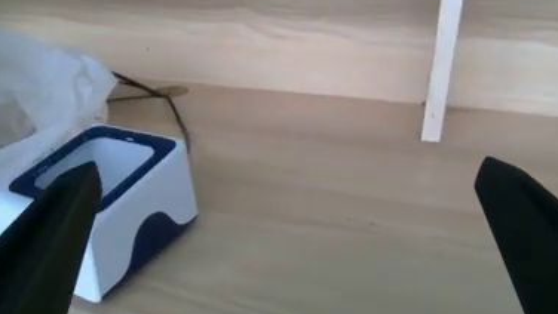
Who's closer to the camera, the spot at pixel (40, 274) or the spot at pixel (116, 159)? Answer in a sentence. Of the spot at pixel (40, 274) and the spot at pixel (116, 159), the one in front from the camera's view is the spot at pixel (40, 274).
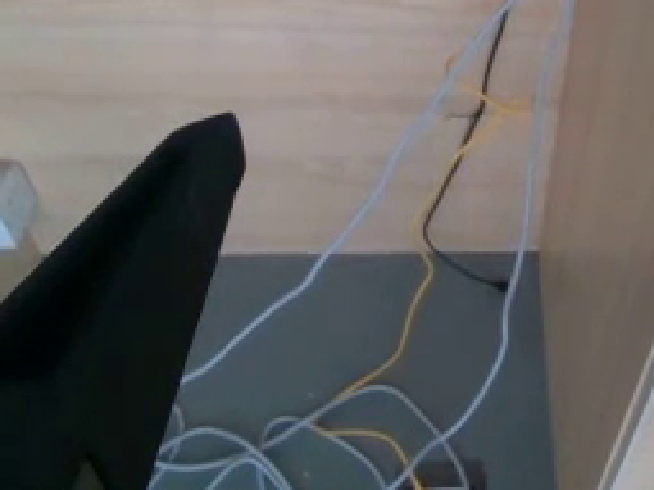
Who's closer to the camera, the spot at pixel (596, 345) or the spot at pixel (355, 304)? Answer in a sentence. Of the spot at pixel (596, 345) and the spot at pixel (355, 304), the one in front from the camera's view is the spot at pixel (596, 345).
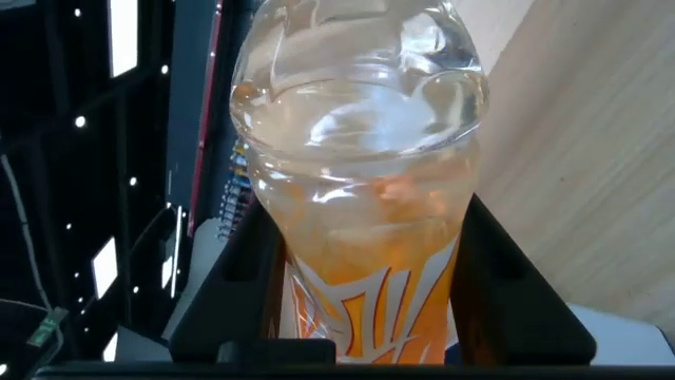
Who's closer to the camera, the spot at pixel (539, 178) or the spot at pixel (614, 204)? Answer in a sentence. Of the spot at pixel (539, 178) and the spot at pixel (614, 204), the one in front from the camera's view is the spot at pixel (614, 204).
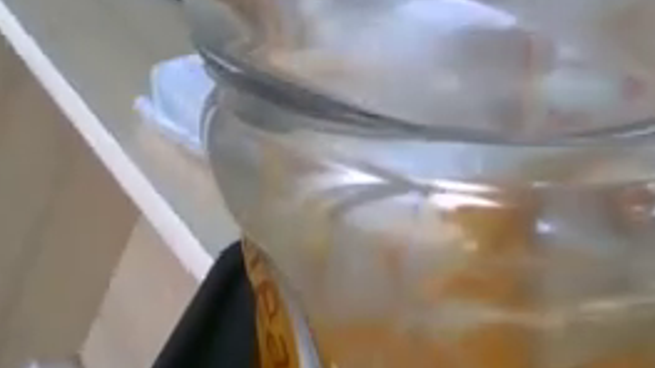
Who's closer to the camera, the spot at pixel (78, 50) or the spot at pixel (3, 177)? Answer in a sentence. Of the spot at pixel (78, 50) and the spot at pixel (3, 177), the one in front from the camera's view is the spot at pixel (78, 50).
